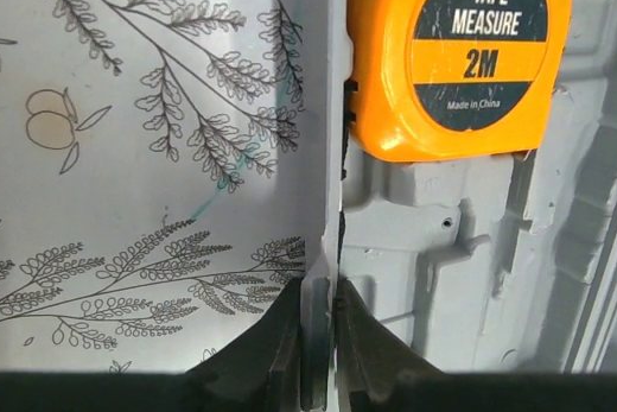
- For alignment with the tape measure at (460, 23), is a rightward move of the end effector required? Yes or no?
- Yes
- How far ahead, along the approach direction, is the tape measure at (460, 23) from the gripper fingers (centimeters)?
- About 2.1cm along the axis.
